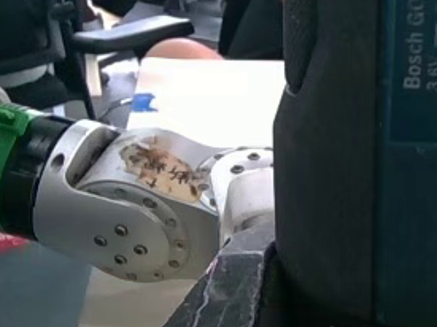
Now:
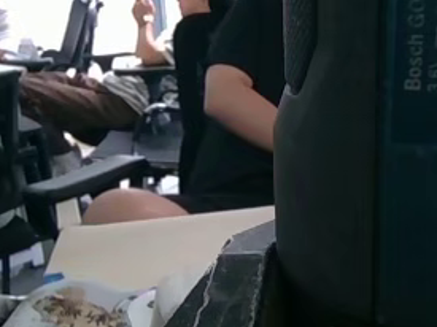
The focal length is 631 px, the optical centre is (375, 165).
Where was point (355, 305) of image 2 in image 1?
on the gripper
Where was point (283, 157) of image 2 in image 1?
on the gripper
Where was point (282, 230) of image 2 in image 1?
on the gripper
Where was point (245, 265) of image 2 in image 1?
on the gripper
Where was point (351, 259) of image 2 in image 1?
on the gripper
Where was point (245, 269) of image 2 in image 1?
on the gripper
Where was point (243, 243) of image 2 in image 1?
on the gripper
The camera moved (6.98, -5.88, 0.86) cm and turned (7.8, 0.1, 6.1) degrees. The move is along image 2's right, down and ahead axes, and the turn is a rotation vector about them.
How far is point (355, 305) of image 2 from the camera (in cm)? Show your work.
In image 1: it moves with the camera, so can't triangulate
Depth by eye ≈ 6.9 cm
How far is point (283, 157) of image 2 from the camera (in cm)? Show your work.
In image 1: it moves with the camera, so can't triangulate
Depth by eye ≈ 7.1 cm
